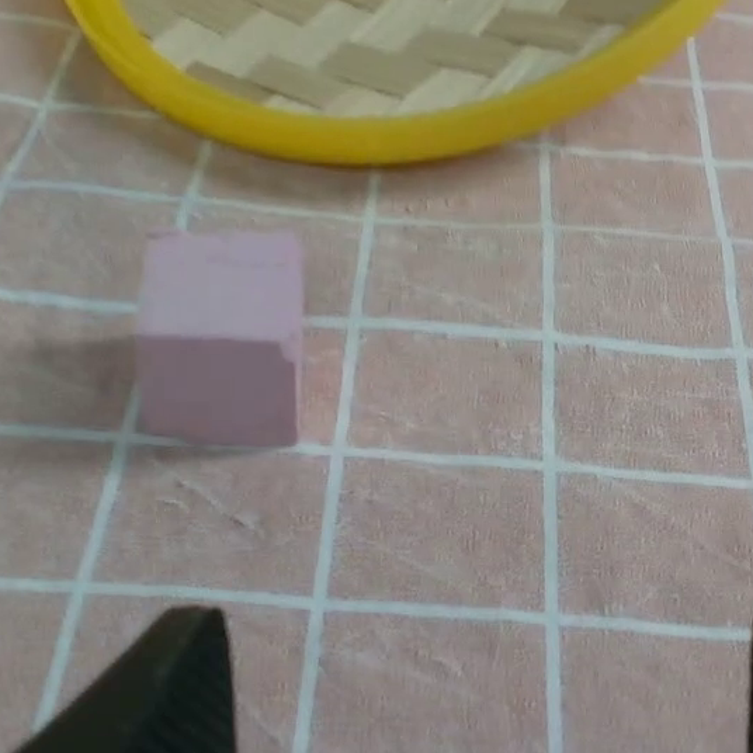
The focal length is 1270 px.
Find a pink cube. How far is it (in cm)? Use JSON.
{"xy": [221, 298], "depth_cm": 26.8}
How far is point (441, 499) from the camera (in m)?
0.28
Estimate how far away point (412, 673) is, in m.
0.25
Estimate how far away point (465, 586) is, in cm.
26.4
